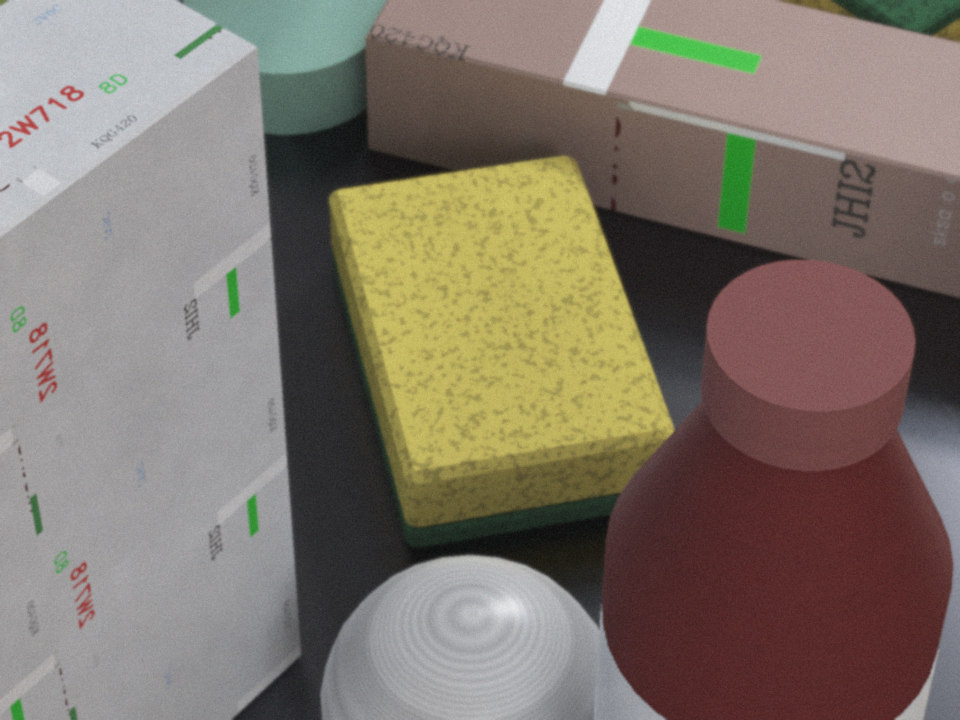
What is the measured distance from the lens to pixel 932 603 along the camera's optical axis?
1.346 ft

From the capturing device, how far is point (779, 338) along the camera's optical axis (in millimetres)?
383

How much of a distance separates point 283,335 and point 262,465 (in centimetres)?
11.7

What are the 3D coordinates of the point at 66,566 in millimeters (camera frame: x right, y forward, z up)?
(-71, 459, -36)

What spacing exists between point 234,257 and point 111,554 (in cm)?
5.9

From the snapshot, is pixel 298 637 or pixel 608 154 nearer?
pixel 298 637

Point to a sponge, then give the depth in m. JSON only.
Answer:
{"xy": [494, 348], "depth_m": 0.575}

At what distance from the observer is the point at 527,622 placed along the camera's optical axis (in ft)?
1.599

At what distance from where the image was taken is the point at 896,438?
400mm

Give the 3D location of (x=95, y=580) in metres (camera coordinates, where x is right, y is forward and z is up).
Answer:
(-0.068, 0.469, -0.039)

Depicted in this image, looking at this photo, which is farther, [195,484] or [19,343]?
[195,484]

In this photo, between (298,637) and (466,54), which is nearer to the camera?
(298,637)

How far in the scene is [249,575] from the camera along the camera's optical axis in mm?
514

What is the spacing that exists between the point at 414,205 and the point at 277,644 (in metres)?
0.117

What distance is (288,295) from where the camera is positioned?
61.9 centimetres

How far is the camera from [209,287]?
0.451 meters

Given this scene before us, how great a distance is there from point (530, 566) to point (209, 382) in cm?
12.2

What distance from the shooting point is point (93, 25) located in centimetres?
42.9
